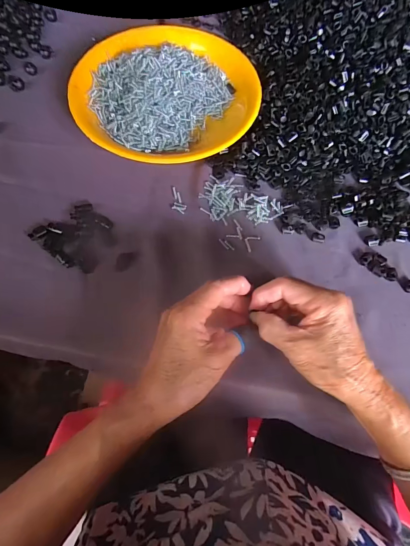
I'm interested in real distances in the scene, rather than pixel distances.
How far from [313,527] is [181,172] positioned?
1.305ft

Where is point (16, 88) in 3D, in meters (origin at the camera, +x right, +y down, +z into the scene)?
(-0.269, -0.262, 0.455)

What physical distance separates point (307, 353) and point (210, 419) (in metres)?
0.255

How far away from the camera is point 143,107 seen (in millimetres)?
395

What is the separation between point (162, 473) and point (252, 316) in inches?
11.25

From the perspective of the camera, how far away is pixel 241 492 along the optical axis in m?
0.304

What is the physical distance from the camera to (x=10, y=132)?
0.426 m

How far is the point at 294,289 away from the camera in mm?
274

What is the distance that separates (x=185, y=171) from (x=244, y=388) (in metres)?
0.271

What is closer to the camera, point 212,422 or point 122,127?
point 122,127

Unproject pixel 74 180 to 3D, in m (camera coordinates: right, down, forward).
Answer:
(-0.164, -0.117, 0.402)

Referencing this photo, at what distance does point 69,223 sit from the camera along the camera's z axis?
1.227 feet

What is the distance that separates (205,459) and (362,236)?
0.368 m

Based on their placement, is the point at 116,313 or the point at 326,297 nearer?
the point at 326,297

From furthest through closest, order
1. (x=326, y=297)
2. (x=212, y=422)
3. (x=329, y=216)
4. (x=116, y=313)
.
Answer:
(x=212, y=422) > (x=329, y=216) > (x=116, y=313) > (x=326, y=297)

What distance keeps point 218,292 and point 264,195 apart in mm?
184

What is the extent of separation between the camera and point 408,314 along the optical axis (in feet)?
1.164

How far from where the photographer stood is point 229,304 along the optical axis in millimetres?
308

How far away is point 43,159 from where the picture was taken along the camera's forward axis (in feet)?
1.354

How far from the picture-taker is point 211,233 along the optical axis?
14.92 inches

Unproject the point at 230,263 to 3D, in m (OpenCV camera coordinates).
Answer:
(0.030, -0.011, 0.366)

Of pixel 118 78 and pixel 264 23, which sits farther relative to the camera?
pixel 264 23

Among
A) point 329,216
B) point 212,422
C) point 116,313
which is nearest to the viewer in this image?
point 116,313
